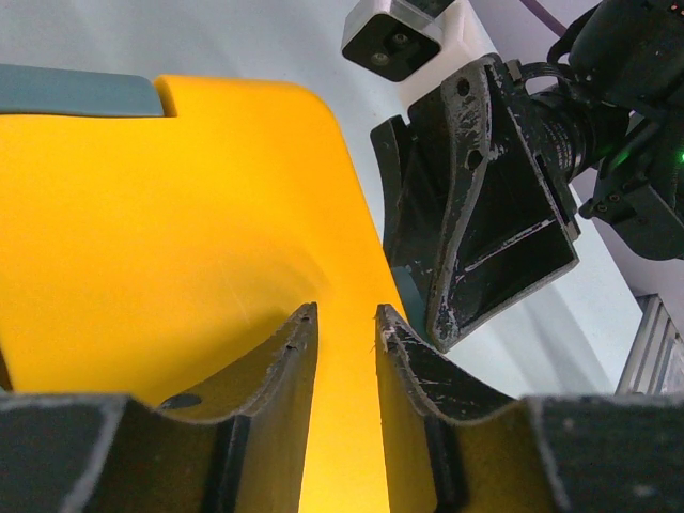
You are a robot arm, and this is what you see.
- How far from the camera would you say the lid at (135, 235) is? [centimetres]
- approximately 12.6 centimetres
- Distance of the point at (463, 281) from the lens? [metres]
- approximately 0.187 metres
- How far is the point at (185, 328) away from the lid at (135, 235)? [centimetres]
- approximately 2.9 centimetres
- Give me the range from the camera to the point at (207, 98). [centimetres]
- approximately 15.3 centimetres
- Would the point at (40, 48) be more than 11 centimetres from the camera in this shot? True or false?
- true
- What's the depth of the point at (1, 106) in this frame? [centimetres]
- approximately 11.4 centimetres
